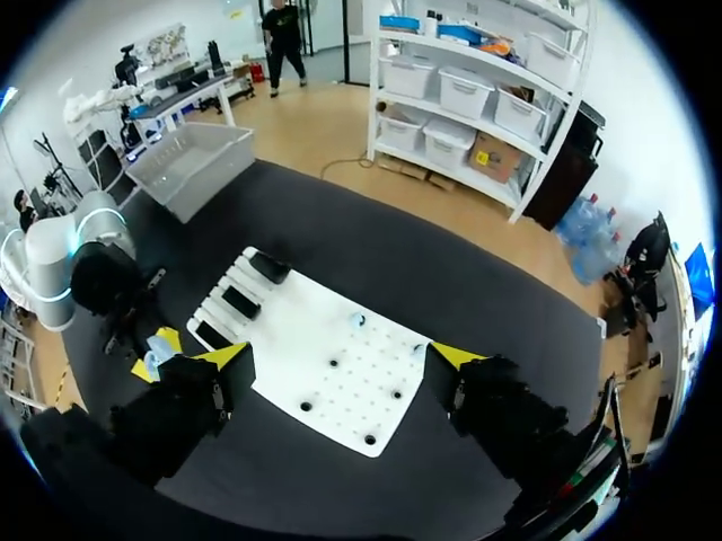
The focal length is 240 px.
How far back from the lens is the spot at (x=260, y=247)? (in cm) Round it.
The spot at (x=260, y=247) sits about 35 centimeters away.
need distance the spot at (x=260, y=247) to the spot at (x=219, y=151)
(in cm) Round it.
I get 22 centimeters.
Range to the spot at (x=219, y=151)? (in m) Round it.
Maybe 0.37 meters.
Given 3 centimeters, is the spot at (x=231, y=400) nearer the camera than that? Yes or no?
no
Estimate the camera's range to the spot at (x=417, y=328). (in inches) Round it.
It's 11 inches away.
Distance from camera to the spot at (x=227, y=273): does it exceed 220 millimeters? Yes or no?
yes
